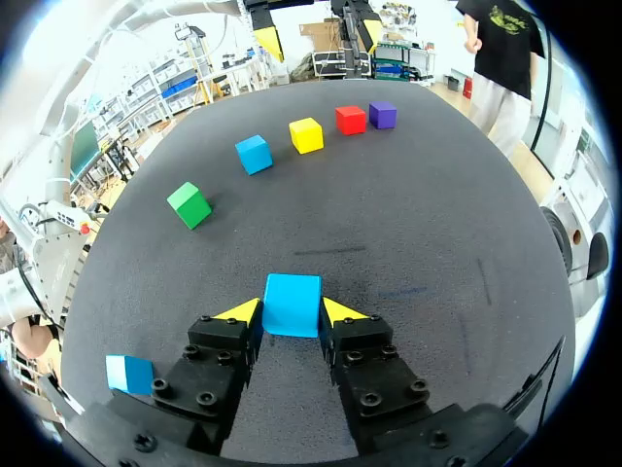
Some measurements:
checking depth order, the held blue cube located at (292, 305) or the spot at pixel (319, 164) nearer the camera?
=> the held blue cube located at (292, 305)
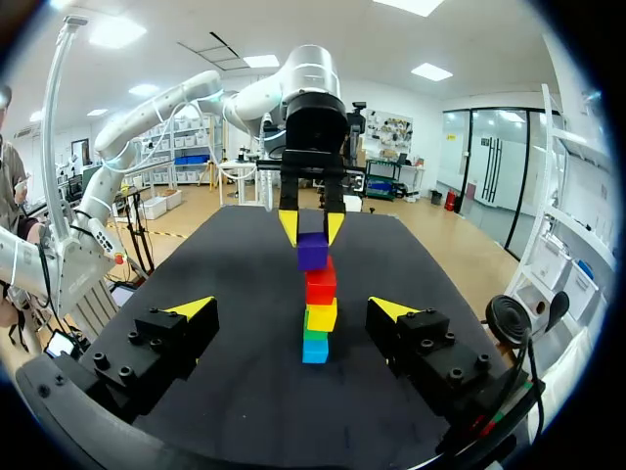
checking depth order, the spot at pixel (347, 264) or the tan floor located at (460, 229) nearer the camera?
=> the spot at pixel (347, 264)
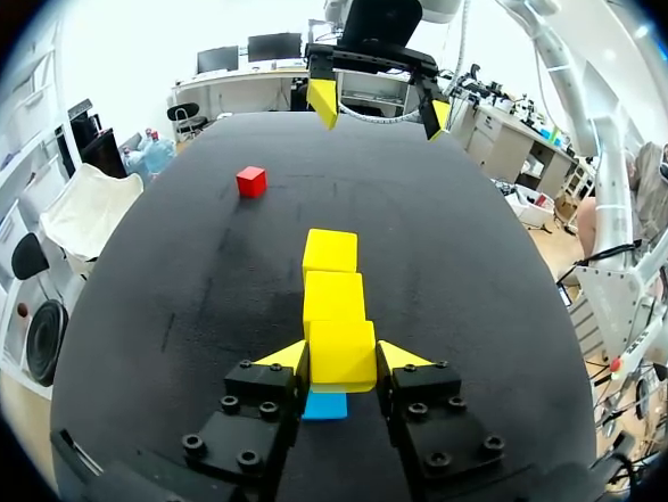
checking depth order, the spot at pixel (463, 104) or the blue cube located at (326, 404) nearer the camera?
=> the blue cube located at (326, 404)
